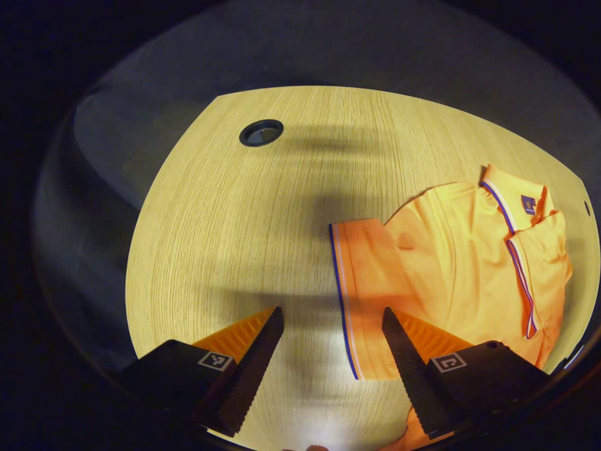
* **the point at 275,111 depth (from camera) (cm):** 24.4
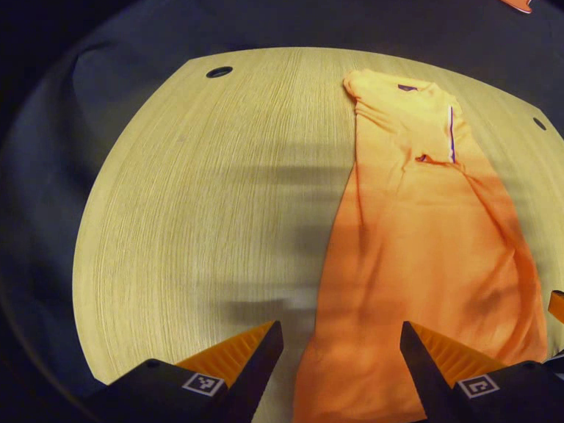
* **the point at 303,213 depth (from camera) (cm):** 23.9
